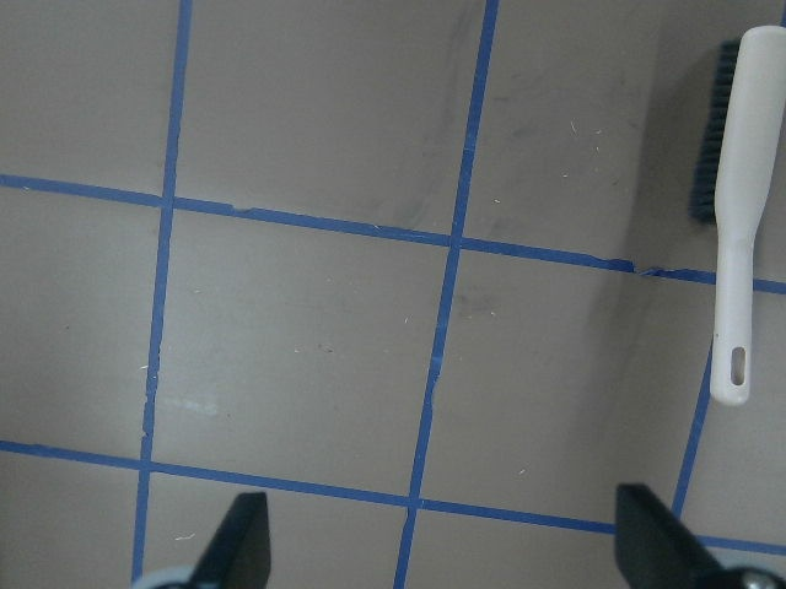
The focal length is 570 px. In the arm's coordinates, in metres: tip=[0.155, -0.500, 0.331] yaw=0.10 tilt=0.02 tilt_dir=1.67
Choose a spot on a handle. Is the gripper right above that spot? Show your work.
Handle: pixel (730, 377)
Spot straight below the gripper: (413, 330)
Offset right in the picture: about 0.226 m
Offset up in the picture: about -0.026 m
Picture right, in the arm's axes = (cos(yaw), sin(yaw)) = (cos(0.10), sin(0.10)) = (0.995, 0.100)
Picture up, in the arm's axes = (-sin(yaw), cos(yaw)) = (-0.100, 0.995)
Move = offset right * picture right + offset up * picture up = 0.226 * (0.995, 0.100) + (-0.026) * (-0.100, 0.995) = (0.227, -0.003) m
Target = tip + move = (0.155, -0.500) + (0.227, -0.003) = (0.382, -0.503) m
Distance to move = sqrt(0.227^2 + (-0.003)^2) = 0.227 m
Lined up (within 0.02 m)? 0.227 >= 0.02, so no
